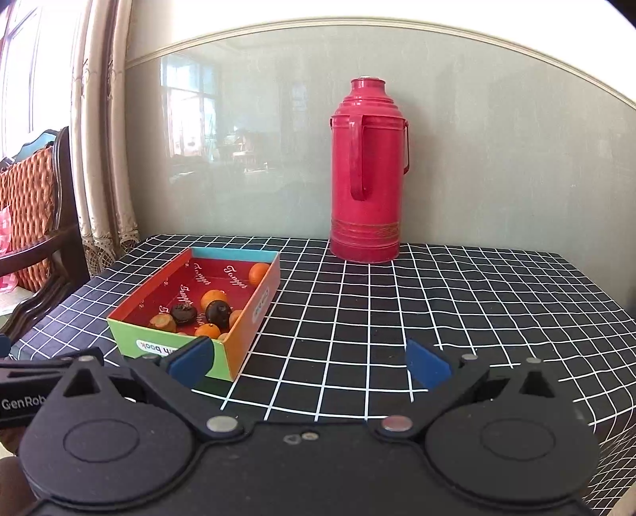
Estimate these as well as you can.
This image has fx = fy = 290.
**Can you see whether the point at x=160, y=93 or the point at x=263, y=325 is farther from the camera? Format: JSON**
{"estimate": "point at x=160, y=93"}

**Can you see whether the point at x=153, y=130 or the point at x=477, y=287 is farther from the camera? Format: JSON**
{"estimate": "point at x=153, y=130"}

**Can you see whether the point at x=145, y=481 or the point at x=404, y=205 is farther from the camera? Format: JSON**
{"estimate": "point at x=404, y=205"}

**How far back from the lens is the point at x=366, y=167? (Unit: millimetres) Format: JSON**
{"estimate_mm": 481}

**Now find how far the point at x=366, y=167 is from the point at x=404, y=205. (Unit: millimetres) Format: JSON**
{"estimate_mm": 202}

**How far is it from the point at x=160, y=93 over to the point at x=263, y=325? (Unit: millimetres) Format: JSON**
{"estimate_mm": 680}

